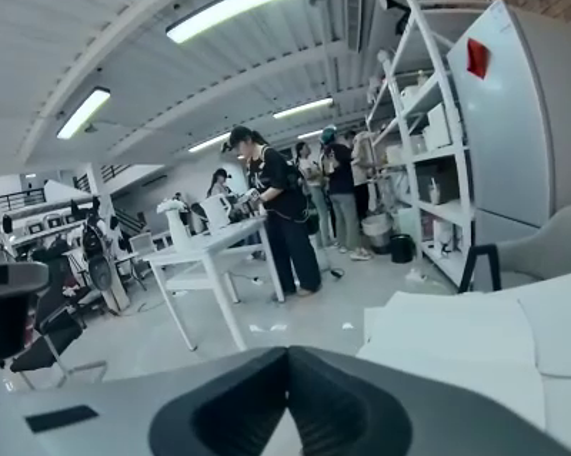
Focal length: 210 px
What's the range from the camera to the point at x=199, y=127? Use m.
I'd say 4.41 meters.

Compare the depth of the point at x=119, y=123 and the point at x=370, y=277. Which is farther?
The point at x=119, y=123 is farther.

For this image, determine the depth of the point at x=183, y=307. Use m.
Estimated at 2.20 meters.

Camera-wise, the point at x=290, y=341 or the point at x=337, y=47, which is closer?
The point at x=290, y=341.

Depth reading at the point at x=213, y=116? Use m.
4.09 meters, roughly.

